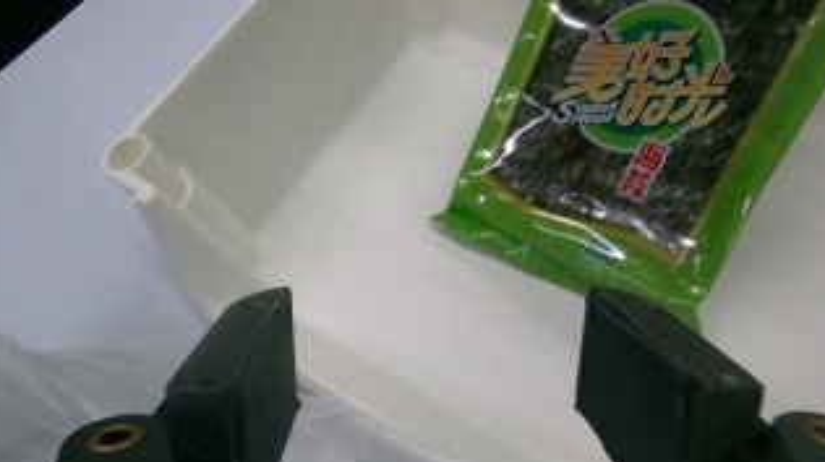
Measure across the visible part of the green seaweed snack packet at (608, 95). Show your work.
Actual size ≈ 10.5 cm
Opposite edges: (513, 54), (774, 168)
Apparent size = √((774 − 513)² + (168 − 54)²) = 285 px
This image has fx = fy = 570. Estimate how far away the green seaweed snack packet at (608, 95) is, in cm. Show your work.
Depth = focal length × actual size ÷ apparent size = 570 × 10.5 ÷ 285 = 21.0 cm
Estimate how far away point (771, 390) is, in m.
0.190
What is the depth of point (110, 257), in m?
0.295
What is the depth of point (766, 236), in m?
0.214
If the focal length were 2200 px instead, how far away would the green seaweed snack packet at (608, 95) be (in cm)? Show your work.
Depth = focal length × actual size ÷ apparent size = 2200 × 10.5 ÷ 285 = 81.1 cm
